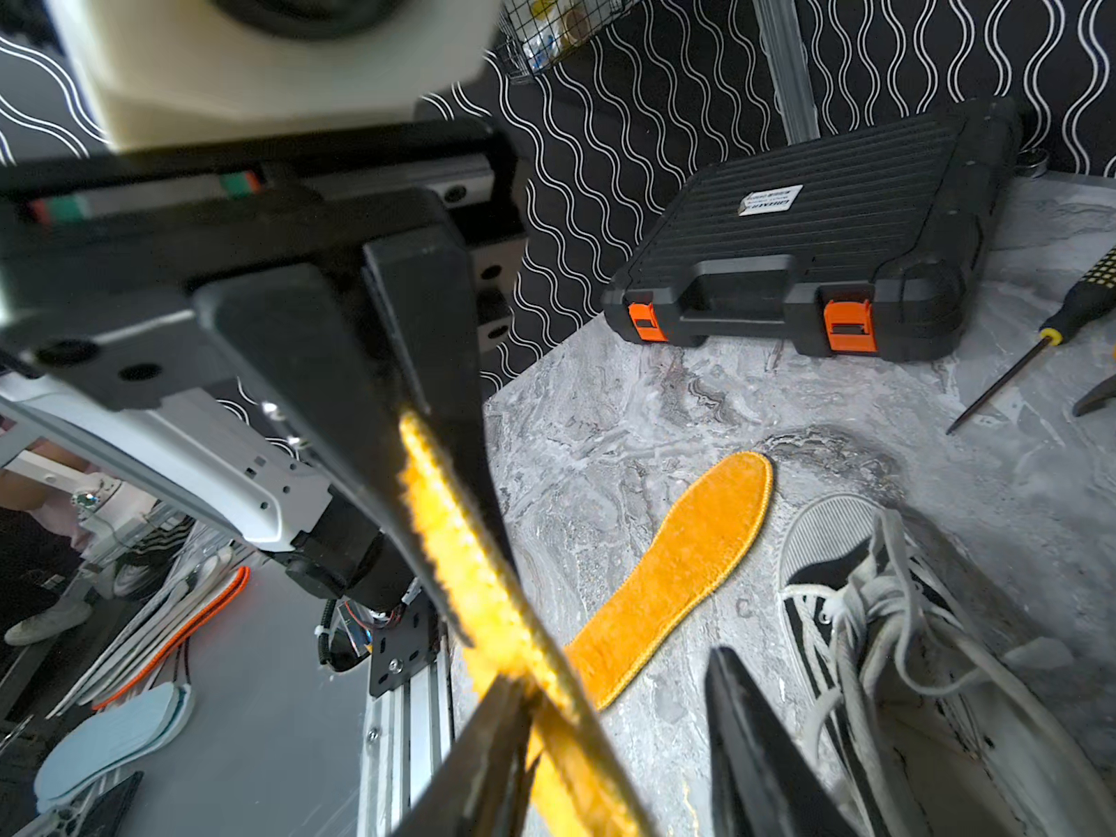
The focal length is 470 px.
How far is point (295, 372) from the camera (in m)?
0.087
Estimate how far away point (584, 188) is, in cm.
69.1
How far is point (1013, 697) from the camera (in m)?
0.182
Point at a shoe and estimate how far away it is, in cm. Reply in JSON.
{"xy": [958, 757], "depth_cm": 22.6}
